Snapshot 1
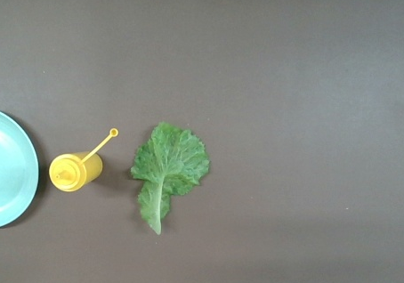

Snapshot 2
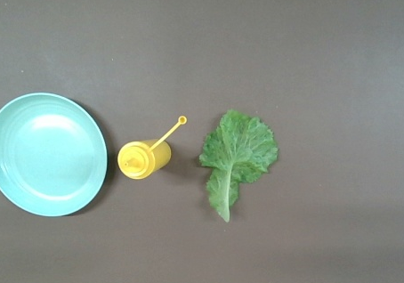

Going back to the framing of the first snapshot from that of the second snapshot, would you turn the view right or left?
right

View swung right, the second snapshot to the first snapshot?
yes

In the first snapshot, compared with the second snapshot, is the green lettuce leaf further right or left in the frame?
left

